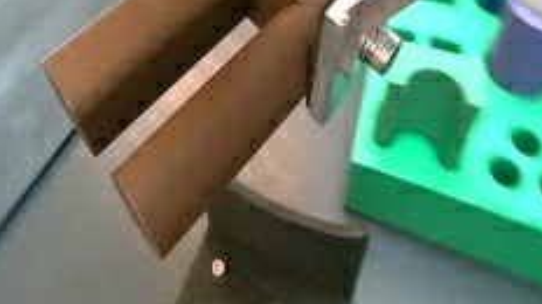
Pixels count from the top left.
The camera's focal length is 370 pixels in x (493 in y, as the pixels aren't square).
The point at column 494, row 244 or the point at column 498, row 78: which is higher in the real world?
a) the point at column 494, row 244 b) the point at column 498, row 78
b

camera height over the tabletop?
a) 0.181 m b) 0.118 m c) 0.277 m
c

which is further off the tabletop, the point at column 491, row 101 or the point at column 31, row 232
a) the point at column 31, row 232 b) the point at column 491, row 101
b

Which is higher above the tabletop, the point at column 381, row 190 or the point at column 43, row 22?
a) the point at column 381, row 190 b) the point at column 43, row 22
b

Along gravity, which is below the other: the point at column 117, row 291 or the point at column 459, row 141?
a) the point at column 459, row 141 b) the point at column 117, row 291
b

